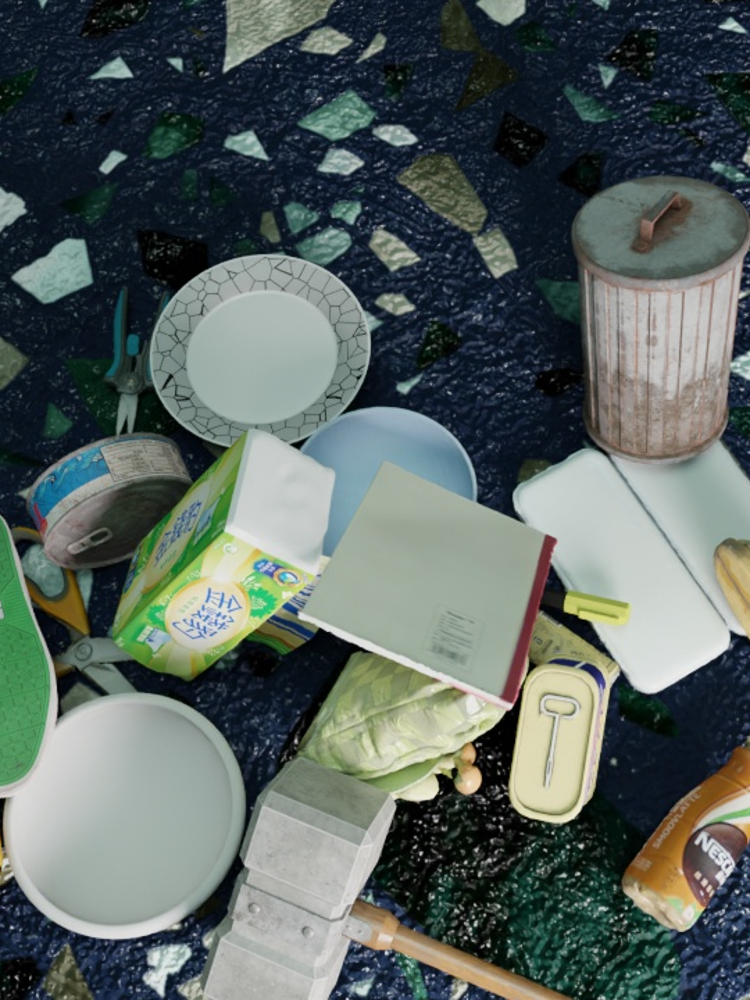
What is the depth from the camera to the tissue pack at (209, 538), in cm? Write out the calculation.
Opposite edges: (315, 460), (134, 661)
True size parallel to the image plane: about 20.5 cm
Apparent size = sqrt((315 - 134)^2 + (661 - 460)^2) = 270 px
Focal length: about 1270 px
Distance = focal length * true size / apparent size = 1270 * 20.5 / 270 = 96.4 cm
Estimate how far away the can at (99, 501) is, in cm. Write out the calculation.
Opposite edges: (38, 530), (188, 469)
True size parallel to the image plane: about 12.9 cm
Apparent size = sqrt((188 - 38)^2 + (530 - 469)^2) = 162 px
Distance = focal length * true size / apparent size = 1270 * 12.9 / 162 = 101.1 cm
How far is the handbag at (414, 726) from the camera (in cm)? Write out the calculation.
Opposite edges: (322, 702), (469, 764)
True size parallel to the image plane: about 11.5 cm
Apparent size = sqrt((469 - 322)^2 + (764 - 702)^2) = 160 px
Distance = focal length * true size / apparent size = 1270 * 11.5 / 160 = 91.3 cm
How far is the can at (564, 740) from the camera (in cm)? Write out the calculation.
Opposite edges: (570, 660), (547, 823)
True size parallel to the image plane: about 12.1 cm
Apparent size = sqrt((570 - 547)^2 + (823 - 660)^2) = 165 px
Distance = focal length * true size / apparent size = 1270 * 12.1 / 165 = 93.1 cm
